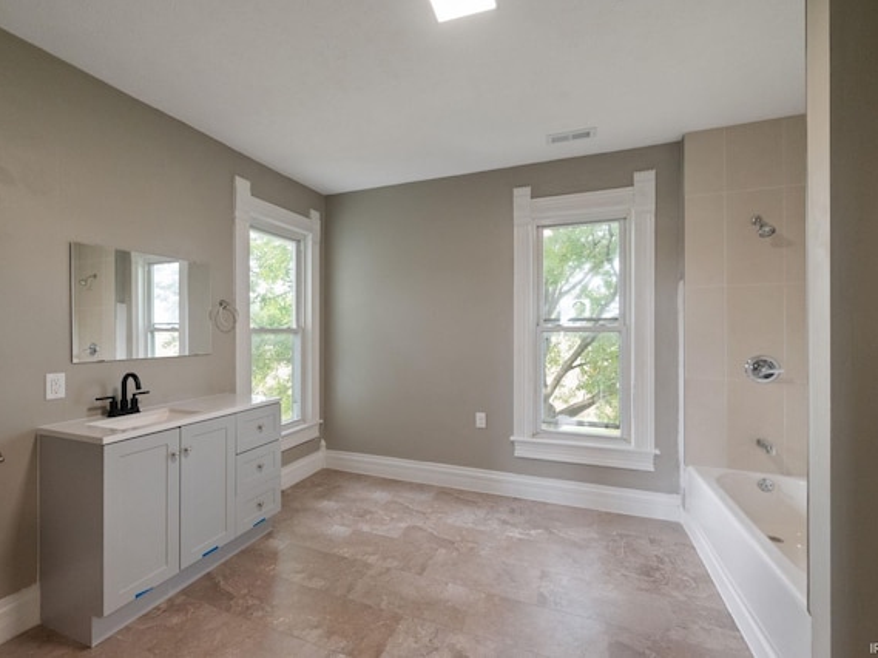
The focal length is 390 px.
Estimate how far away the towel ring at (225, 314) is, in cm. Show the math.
Edge pixels: (224, 299), (224, 333)
True size ≈ 24.1 cm
Size in the image = 333 - 299 = 34 px
Depth = focal length * true size / size in the image = 390 * 24.1 / 34 = 276.4 cm
